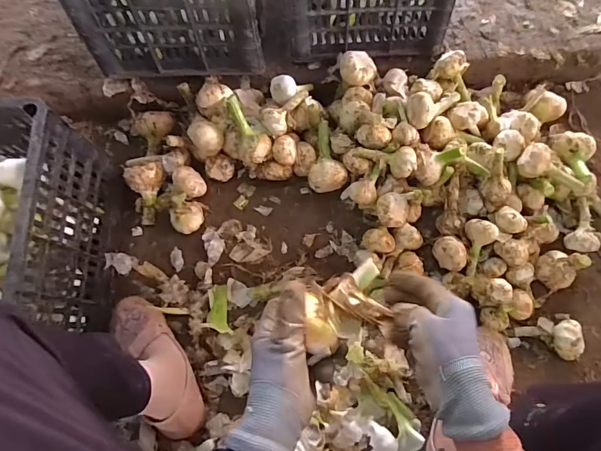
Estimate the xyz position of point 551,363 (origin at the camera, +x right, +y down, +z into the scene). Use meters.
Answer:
(0.412, 0.225, 0.632)

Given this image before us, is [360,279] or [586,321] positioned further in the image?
[586,321]

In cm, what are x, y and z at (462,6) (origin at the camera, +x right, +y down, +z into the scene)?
(34.2, -46.2, 82.2)

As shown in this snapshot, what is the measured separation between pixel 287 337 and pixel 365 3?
589 mm

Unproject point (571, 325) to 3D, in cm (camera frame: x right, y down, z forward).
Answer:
(42.5, 15.6, 60.2)

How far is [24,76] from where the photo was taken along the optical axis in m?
0.784

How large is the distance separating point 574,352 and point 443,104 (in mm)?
459

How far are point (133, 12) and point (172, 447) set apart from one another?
67.7 cm

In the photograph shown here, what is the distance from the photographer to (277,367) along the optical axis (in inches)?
13.56

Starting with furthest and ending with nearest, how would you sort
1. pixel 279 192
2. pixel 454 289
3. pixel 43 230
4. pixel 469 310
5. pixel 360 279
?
1. pixel 279 192
2. pixel 454 289
3. pixel 43 230
4. pixel 360 279
5. pixel 469 310

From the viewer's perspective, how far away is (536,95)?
2.449 feet

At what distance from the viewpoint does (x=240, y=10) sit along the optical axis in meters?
0.646

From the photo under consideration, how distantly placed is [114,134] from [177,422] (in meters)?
0.539

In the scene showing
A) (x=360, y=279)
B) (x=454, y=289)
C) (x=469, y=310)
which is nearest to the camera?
(x=469, y=310)

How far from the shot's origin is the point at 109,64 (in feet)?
2.435

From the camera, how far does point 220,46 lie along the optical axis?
2.333 ft

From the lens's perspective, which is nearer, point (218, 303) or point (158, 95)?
point (218, 303)

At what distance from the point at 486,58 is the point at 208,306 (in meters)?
0.704

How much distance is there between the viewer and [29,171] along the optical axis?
53.7 cm

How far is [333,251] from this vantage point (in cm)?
71.5

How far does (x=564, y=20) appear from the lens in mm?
791

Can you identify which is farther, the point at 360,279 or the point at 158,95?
the point at 158,95

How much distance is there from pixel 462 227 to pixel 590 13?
1.865ft
